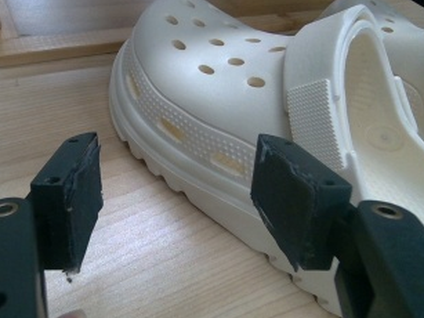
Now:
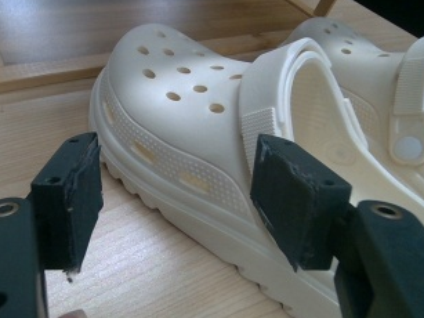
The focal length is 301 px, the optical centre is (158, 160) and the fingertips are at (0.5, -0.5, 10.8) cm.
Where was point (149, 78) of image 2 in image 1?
[179, 49]
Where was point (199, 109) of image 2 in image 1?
[236, 84]
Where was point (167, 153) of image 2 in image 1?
[199, 131]
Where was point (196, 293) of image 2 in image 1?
[226, 282]
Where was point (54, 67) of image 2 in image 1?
[71, 40]
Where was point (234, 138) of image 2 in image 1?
[277, 115]
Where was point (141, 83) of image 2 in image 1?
[170, 55]
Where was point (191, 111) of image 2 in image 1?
[227, 85]
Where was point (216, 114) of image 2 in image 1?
[255, 88]
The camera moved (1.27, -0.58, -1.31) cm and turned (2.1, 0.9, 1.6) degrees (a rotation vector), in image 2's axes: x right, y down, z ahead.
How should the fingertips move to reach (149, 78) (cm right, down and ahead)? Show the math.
In image 1: (179, 49)
Lens distortion: small
Corrected for the turn = (179, 49) rotated by (-2.1, -0.9, -1.6) degrees = (171, 61)
Disparity in x = 171 - 149 = 22 px
Pixels from centre = 171 - 158 = 13 px
Depth = (focal length * move right - pixels from centre * move ahead) / disparity = (301 * 1.27 - 13 * (-1.31)) / 22 = (382.27 - (-17.03)) / 22 = 399.3 / 22 = 18.2 cm
Right of the camera = (x - centre x) * depth / focal length = (149 - 158) * 18.2 / 301 = -0.5 cm
Down from the camera = (y - centre y) * depth / focal length = (78 - 160) * 18.2 / 301 = -5.0 cm
Offset = (right, down, depth) - fingertips = (-0.5, -5.0, 18.2) - (0.5, -0.5, 10.8) = (-1.0, -4.5, 7.4) cm
Would the fingertips close on that exact spot? no
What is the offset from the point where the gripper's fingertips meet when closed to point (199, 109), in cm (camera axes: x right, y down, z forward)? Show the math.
In image 1: (236, 84)
Lens distortion: small
Corrected for the turn = (236, 84) rotated by (-2.1, -0.9, -1.6) degrees = (228, 94)
Disparity in x = 228 - 199 = 29 px
Pixels from centre = 228 - 158 = 70 px
Depth = (focal length * move right - pixels from centre * move ahead) / disparity = (301 * 1.27 - 70 * (-1.31)) / 29 = (382.27 - (-91.7)) / 29 = 473.97 / 29 = 16.3 cm
Right of the camera = (x - centre x) * depth / focal length = (199 - 158) * 16.3 / 301 = 2.2 cm
Down from the camera = (y - centre y) * depth / focal length = (109 - 160) * 16.3 / 301 = -2.8 cm
Offset = (right, down, depth) - fingertips = (2.2, -2.8, 16.3) - (0.5, -0.5, 10.8) = (1.7, -2.3, 5.5) cm
Would the fingertips close on that exact spot? no
